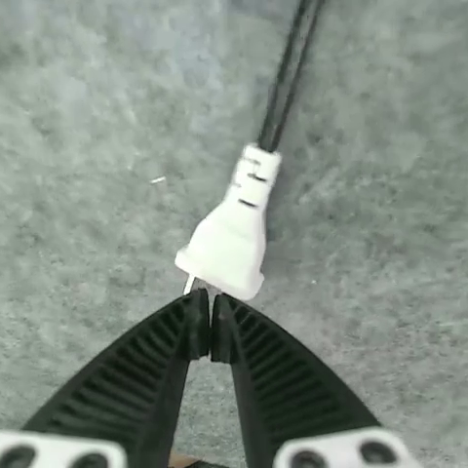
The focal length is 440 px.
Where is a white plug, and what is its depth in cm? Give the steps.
Pixel: (224, 251)
Opposite edges: (215, 286), (249, 144)
Apparent size = sqrt((249 - 215)**2 + (286 - 144)**2) = 146 px
Physical size ~ 4.0 cm
Distance from the camera = focal length * physical size / apparent size = 440 * 4.0 / 146 = 12.1 cm
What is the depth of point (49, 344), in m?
0.155
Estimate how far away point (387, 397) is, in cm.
16.1
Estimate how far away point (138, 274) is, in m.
0.136
